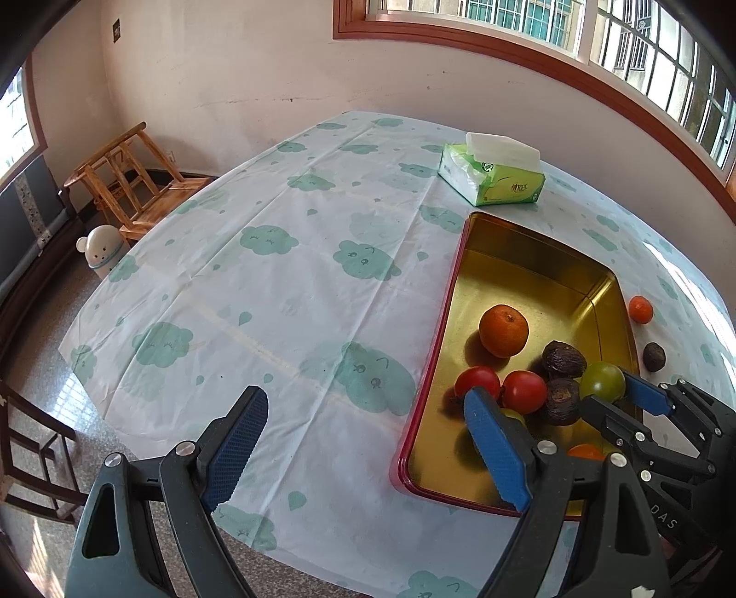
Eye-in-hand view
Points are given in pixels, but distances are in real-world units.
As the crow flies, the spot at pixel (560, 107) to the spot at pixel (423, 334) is 816 mm.
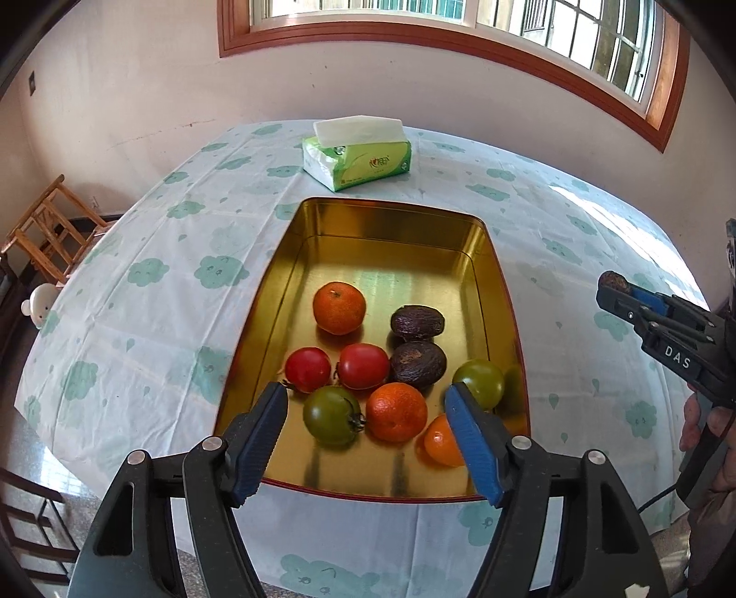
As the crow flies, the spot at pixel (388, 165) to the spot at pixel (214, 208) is 246 mm.
